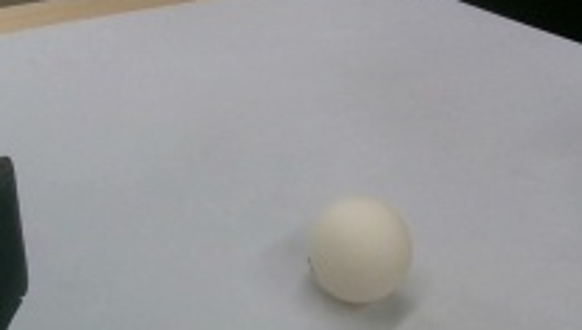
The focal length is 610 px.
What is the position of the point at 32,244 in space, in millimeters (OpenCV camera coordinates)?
(-105, 32, 240)

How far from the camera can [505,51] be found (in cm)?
50.1

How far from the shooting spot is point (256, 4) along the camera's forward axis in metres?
0.517

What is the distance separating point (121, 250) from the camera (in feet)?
0.809

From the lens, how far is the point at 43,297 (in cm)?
21.9

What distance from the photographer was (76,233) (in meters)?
0.251

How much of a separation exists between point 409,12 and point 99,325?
0.431m

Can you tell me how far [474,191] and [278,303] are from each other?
0.450 feet

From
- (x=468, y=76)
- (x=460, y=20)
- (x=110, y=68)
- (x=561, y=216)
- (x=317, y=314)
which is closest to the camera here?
(x=317, y=314)

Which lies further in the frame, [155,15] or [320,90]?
[155,15]

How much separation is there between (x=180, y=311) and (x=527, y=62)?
0.373 meters

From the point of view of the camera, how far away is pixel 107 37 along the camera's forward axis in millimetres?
417

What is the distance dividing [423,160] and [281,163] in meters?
0.082

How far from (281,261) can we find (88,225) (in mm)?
84

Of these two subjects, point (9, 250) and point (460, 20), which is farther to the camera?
point (460, 20)

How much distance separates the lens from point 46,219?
0.254m

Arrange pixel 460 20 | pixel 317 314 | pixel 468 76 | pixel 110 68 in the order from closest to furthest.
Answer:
pixel 317 314 < pixel 110 68 < pixel 468 76 < pixel 460 20

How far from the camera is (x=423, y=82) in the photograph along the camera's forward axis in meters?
0.430

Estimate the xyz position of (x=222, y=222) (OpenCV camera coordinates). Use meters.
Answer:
(-0.031, 0.025, 0.271)

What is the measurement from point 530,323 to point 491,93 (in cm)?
21.9

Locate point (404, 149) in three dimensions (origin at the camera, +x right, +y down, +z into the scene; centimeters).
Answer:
(6.3, -0.9, 34.8)

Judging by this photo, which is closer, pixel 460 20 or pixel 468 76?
pixel 468 76

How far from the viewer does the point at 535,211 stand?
0.316 m
